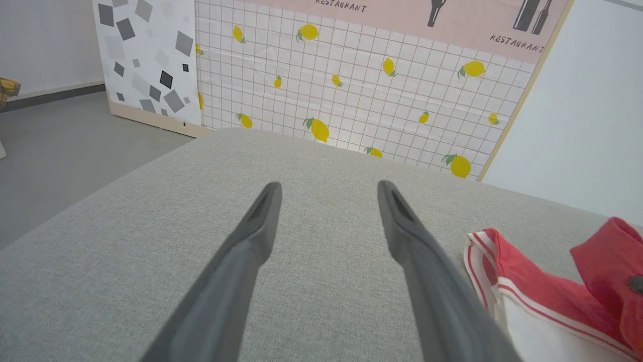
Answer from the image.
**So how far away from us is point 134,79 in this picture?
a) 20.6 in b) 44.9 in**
b)

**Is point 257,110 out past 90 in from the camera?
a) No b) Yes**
a)

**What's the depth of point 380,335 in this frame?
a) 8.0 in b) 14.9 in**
a)

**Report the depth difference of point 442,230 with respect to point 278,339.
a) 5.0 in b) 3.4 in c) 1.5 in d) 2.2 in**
a)

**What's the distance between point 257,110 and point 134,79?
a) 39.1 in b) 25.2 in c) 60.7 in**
b)

